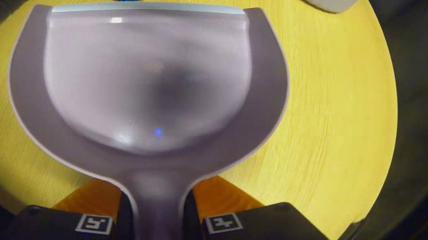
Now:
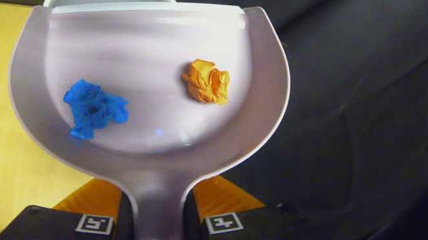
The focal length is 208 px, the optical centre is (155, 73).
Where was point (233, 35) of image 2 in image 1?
moved
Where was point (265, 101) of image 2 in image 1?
moved
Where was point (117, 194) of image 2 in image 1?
on the gripper
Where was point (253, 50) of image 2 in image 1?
moved
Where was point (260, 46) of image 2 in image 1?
moved
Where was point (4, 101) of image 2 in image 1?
hidden
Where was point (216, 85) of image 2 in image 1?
moved
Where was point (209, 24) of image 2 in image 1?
moved
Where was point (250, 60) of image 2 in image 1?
moved
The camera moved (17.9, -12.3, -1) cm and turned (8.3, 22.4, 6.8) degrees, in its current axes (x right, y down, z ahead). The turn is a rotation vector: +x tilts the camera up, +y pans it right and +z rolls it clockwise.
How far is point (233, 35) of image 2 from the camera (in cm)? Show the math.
Match in image 1: it moved, so can't triangulate
Depth by eye ≈ 18.1 cm
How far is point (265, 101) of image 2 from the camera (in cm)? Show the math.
Match in image 1: it moved, so can't triangulate
Depth by eye ≈ 14.5 cm
